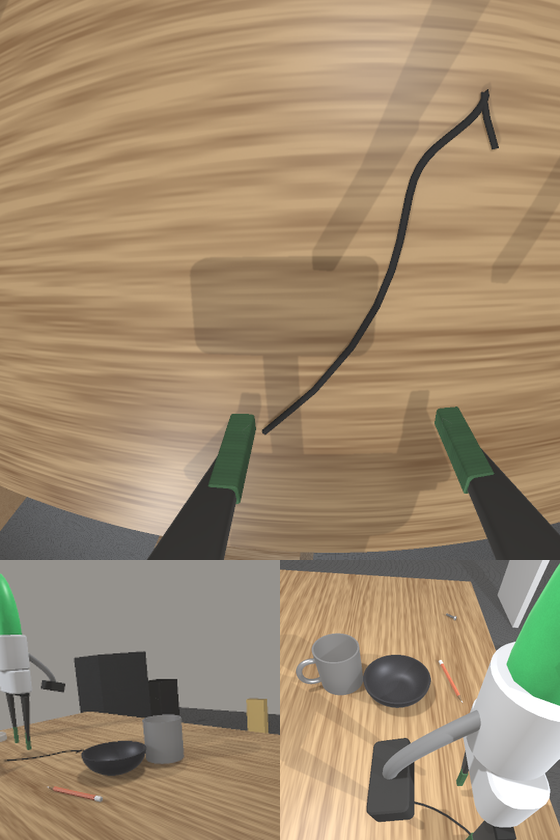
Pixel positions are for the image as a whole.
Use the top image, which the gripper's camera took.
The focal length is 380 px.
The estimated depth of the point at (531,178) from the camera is 13.3 centimetres.
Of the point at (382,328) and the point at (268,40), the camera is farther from the point at (382,328).
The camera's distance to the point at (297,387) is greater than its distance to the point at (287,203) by 2.4 centimetres.
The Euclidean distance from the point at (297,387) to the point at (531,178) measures 14.4 centimetres.
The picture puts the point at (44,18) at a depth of 14.0 centimetres.
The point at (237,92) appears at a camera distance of 14.1 centimetres.
